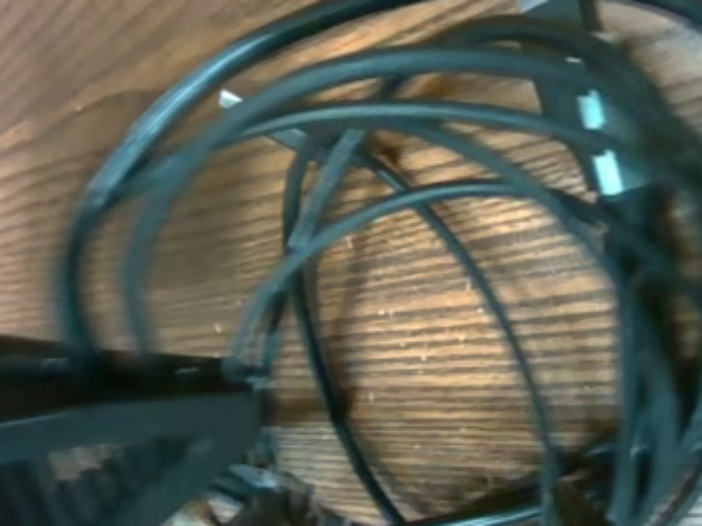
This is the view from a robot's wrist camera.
**What's the camera depth reading for the spot at pixel (x=124, y=15)?**
The depth is 8.4 in.

**Estimate the camera's range to the spot at pixel (x=652, y=524).**
5.6 in.

**Straight-line distance, the spot at pixel (x=124, y=15) to the spot at pixel (x=187, y=213)?**
2.4 in or so.

